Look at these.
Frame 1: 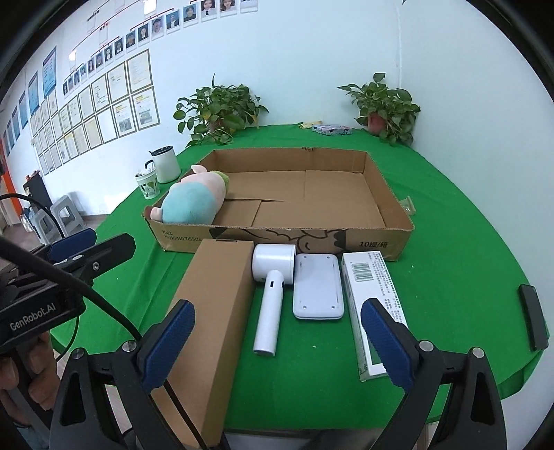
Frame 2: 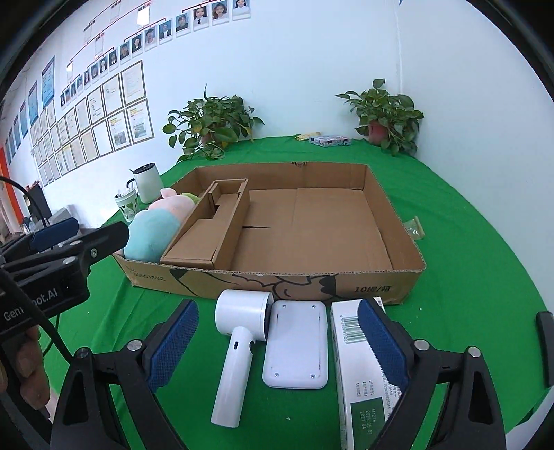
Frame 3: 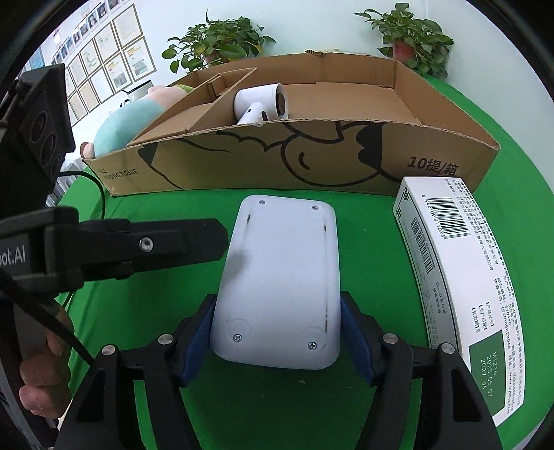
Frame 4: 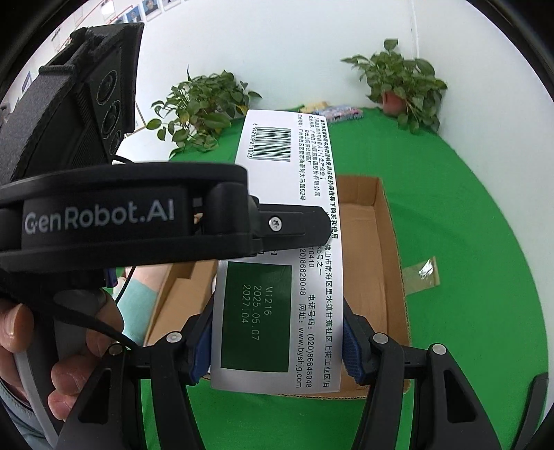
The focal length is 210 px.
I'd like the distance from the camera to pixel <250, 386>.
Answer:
Depth: 8.0 centimetres.
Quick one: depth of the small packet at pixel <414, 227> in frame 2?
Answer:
Around 43.1 centimetres.
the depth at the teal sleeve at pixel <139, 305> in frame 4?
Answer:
I'd estimate 28.2 centimetres.
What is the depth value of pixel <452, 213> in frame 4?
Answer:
I'd say 40.0 centimetres.
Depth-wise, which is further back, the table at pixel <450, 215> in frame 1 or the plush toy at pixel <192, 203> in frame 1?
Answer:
Probably the table.
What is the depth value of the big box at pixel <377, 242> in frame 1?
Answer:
About 33.5 centimetres from the camera.
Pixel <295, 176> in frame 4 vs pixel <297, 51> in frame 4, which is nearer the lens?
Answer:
That's pixel <295, 176> in frame 4.
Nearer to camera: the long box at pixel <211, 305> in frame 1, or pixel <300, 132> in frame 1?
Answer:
The long box at pixel <211, 305> in frame 1 is the nearer one.
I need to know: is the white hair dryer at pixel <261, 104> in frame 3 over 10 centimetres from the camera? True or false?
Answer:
True
